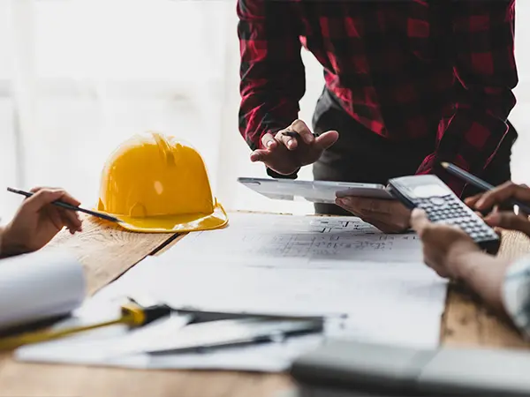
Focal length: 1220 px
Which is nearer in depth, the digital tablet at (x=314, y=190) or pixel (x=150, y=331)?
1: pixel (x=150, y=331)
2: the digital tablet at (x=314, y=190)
1: pixel (x=150, y=331)
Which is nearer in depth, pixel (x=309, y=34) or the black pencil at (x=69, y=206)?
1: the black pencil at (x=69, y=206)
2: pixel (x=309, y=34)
1: the black pencil at (x=69, y=206)
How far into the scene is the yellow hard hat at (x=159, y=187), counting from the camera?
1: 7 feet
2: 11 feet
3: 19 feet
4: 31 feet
1: 7 feet
